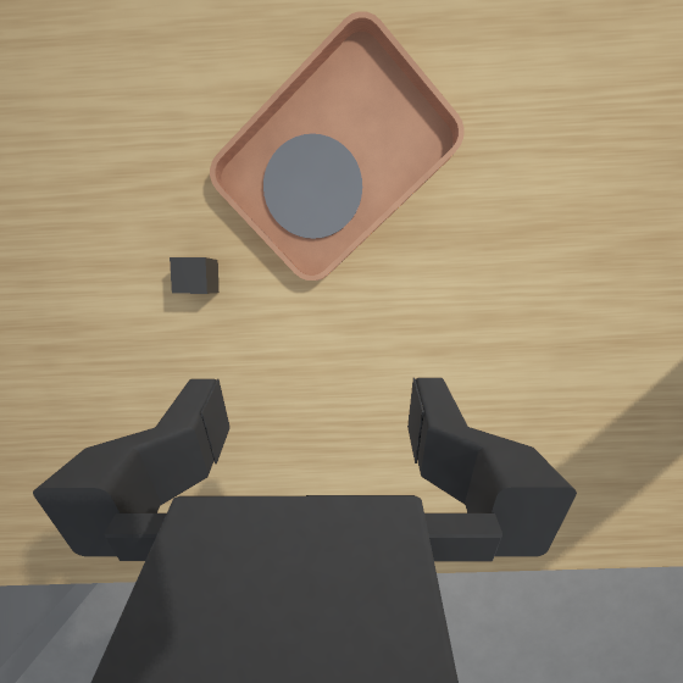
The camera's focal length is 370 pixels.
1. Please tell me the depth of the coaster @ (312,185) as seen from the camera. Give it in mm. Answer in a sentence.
It's about 319 millimetres away.
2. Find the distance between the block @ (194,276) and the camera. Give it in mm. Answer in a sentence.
That's 310 millimetres.
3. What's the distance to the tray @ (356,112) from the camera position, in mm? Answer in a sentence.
I'd say 313 millimetres.
